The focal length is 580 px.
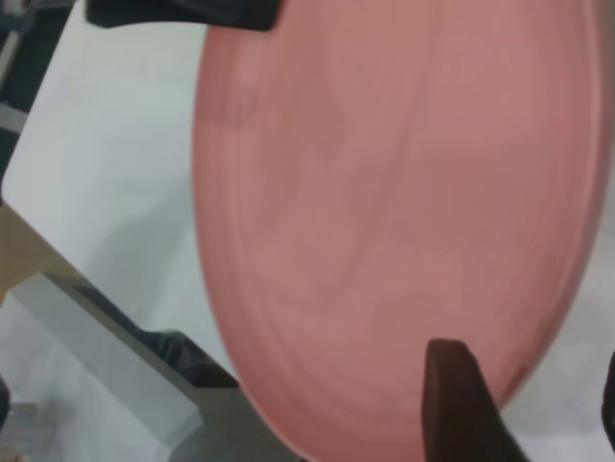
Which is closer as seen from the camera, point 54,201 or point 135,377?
point 54,201

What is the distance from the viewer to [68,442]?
110.8 cm

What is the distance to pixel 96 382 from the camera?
1.102 m

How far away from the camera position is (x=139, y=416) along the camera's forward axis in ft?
3.351

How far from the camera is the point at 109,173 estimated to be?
635mm

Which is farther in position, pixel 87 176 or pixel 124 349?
pixel 124 349

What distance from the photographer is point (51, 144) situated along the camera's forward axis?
0.726 metres

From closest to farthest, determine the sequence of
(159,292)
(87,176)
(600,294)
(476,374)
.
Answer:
1. (476,374)
2. (600,294)
3. (159,292)
4. (87,176)

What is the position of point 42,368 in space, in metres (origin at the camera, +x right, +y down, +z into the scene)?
(-0.536, 0.273, 1.219)

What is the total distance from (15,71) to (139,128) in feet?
3.402

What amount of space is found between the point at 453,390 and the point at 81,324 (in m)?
1.272

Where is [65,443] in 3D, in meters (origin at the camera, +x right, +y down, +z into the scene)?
(-0.447, 0.392, 1.115)

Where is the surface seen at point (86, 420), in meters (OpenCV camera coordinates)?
(-0.402, 0.342, 1.096)

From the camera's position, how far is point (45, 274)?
144.0cm

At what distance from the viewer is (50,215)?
27.22 inches

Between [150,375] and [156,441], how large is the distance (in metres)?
0.164

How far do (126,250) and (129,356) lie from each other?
635 mm

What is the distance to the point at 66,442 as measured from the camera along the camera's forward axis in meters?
1.112

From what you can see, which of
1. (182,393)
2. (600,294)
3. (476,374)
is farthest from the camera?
(182,393)

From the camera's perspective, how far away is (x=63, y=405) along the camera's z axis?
114.5cm

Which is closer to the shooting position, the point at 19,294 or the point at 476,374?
the point at 476,374

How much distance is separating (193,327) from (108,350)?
751mm
